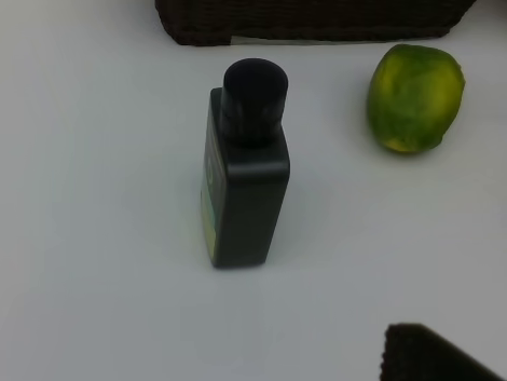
Question: In a horizontally flipped copy of this photo, which side of the green fruit at 414,98 would the pump bottle at 246,186 be on: right or left?
Answer: right

Question: If tape were laid horizontally from the left edge of the picture, which would it reach using less tape, the green fruit at 414,98 or the pump bottle at 246,186?
Answer: the pump bottle

